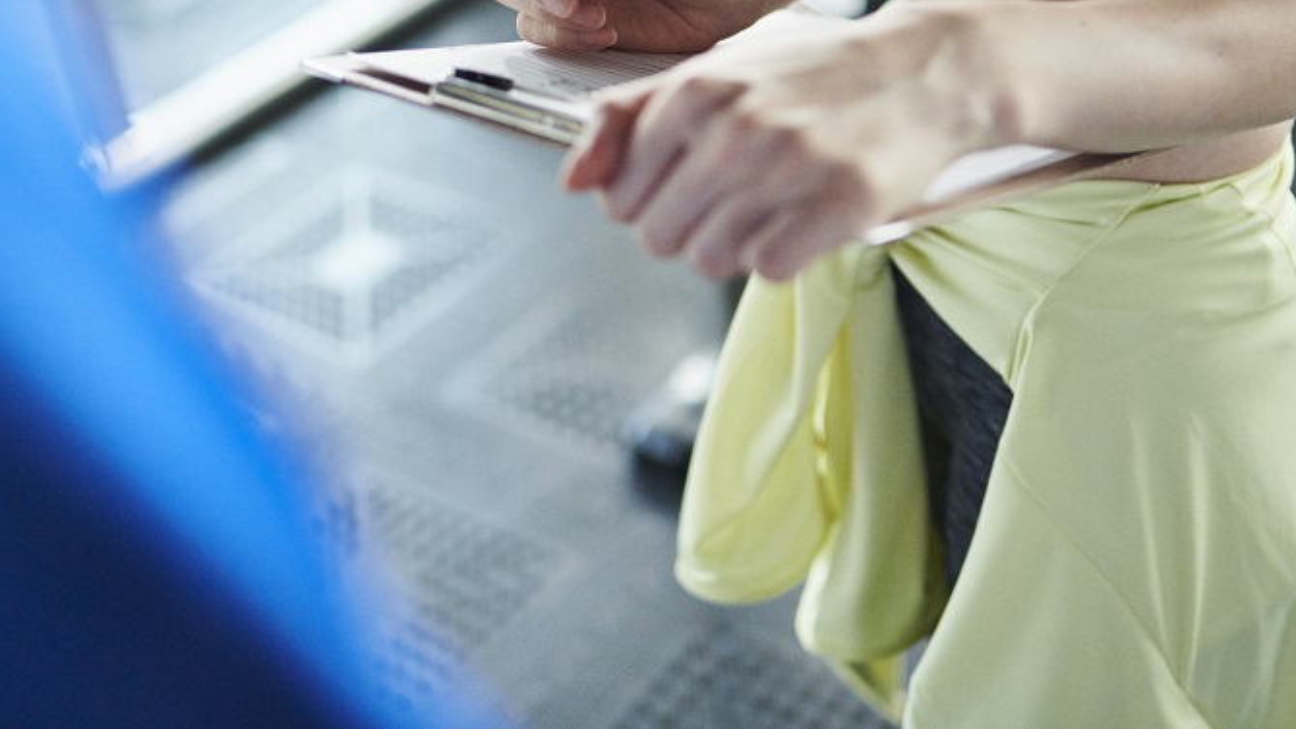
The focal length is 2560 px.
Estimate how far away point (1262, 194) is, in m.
1.213
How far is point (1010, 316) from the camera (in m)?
1.220
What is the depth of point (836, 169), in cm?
89.0
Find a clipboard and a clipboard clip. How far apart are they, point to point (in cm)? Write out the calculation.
Clipboard: pixel (581, 74), depth ≈ 112.9 cm
Clipboard clip: pixel (509, 103), depth ≈ 105.1 cm
Gap in the image plane ≈ 2.9 cm
Depth gap = 112.9 - 105.1 = 7.8 cm
Total distance = √(gap in the image plane² + depth gap²) = √(2.9² + 7.8²) = 8.3 cm
